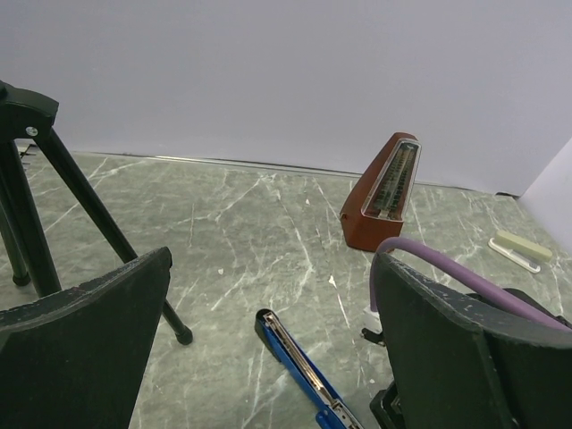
From the camera, how far is the blue stapler at 334,416 (mm)? Digits only.
Answer:
384
Quick one: is the tripod at 29,112 leftward of the tool tip? Answer yes or no.
Answer:
Yes
What distance is the tripod at 29,112 from the camera at (mm)? Digits only.
Answer:
200
Sideways, where's the blue stapler at 334,416 compared to the fingertips (mm)? Digits only. Use signs: + is right.
Answer:
61
